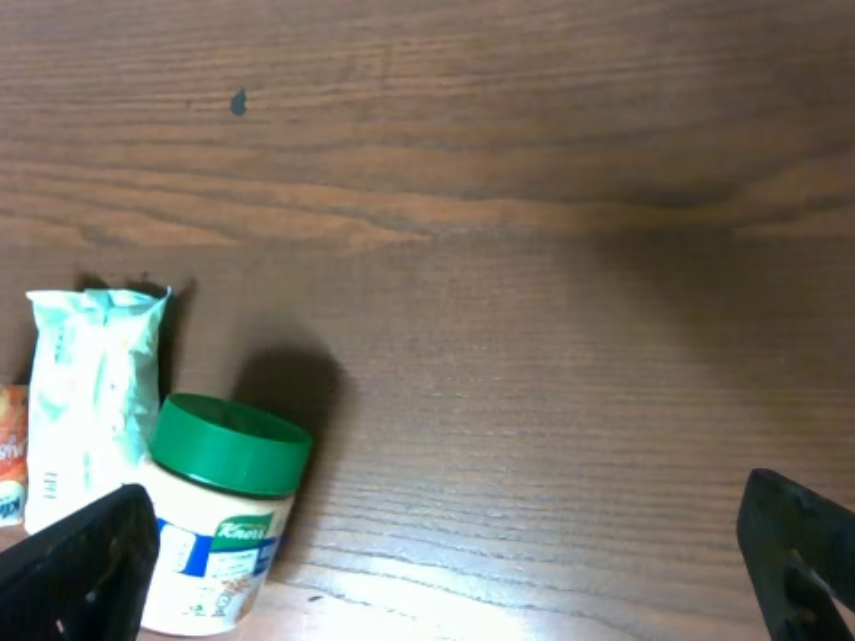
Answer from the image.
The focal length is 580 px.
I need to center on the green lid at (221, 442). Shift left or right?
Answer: left
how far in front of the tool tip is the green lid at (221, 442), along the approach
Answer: 11.2 cm
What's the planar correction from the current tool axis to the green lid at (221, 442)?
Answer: left by 8.4 cm and down by 6.7 cm
